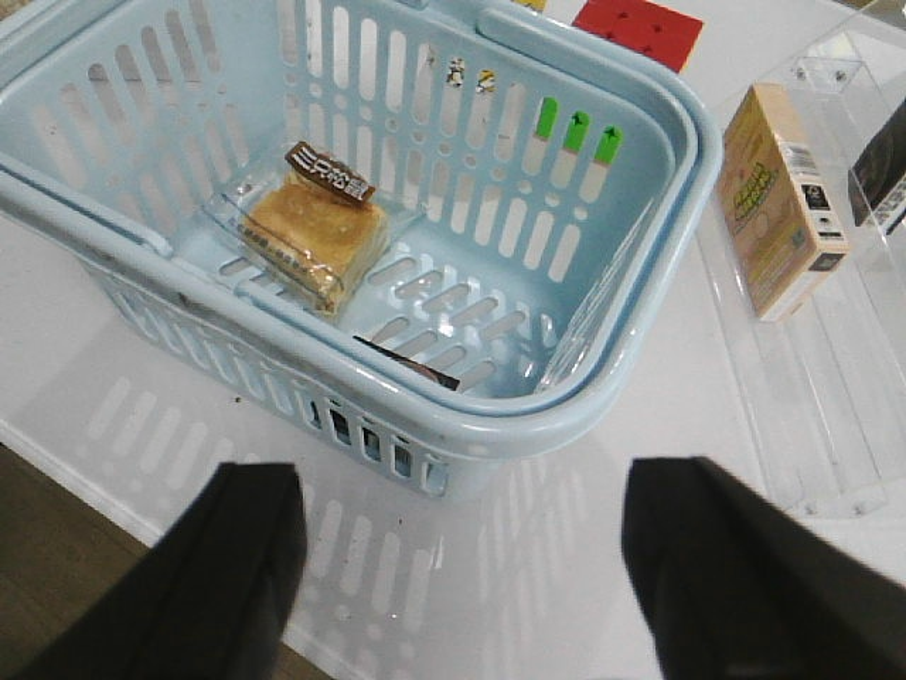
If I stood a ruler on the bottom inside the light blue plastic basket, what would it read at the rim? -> roughly 18.1 centimetres
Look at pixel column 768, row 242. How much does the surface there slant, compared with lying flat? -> roughly 90°
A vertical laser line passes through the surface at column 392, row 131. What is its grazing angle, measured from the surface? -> roughly 5°
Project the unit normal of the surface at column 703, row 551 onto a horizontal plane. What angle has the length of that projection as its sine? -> roughly 38°
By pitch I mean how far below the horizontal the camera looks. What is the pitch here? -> roughly 59°
